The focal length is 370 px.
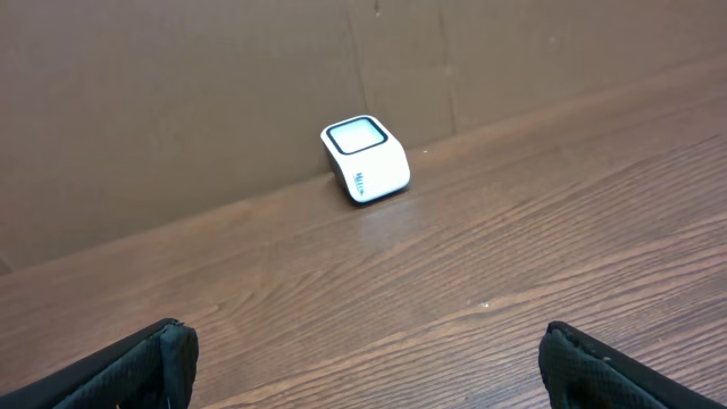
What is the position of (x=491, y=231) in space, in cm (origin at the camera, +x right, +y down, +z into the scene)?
(13.7, 2.7, 40.0)

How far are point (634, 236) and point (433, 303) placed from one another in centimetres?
20.2

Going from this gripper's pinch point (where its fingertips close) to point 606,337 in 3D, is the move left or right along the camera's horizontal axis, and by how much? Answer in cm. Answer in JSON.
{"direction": "right", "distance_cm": 17.5}

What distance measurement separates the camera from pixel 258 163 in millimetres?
618

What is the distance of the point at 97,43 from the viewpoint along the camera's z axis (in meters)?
0.497

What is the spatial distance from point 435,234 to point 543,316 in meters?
0.152

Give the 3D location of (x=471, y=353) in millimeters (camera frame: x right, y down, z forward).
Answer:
(81, 112, 279)

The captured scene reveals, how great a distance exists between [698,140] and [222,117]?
0.658 metres

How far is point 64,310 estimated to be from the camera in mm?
454

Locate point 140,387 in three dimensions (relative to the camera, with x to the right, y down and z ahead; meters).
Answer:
(-0.049, 0.039, 0.079)

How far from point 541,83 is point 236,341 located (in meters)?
0.647

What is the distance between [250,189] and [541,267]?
0.474 m

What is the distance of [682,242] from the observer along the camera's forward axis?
32.4 centimetres

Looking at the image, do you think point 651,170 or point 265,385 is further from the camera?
point 651,170

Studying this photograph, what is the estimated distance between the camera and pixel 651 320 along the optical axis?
0.878ft

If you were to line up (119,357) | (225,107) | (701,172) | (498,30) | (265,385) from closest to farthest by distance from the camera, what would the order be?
(119,357), (265,385), (701,172), (225,107), (498,30)

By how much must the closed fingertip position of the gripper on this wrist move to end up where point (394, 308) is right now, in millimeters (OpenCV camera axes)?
(28, 60, 241)

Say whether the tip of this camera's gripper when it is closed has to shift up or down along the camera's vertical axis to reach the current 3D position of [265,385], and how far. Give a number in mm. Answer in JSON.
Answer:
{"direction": "down", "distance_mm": 111}

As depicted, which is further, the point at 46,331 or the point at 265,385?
the point at 46,331

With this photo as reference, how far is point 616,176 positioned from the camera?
43.6 centimetres

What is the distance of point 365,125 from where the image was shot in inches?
21.45

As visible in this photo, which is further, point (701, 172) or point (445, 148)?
point (445, 148)

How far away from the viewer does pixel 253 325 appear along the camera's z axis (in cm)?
35.7

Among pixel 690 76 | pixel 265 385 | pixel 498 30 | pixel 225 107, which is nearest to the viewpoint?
pixel 265 385

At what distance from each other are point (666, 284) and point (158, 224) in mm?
683

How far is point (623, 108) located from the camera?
59.7 cm

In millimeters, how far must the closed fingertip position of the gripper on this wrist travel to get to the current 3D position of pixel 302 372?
232
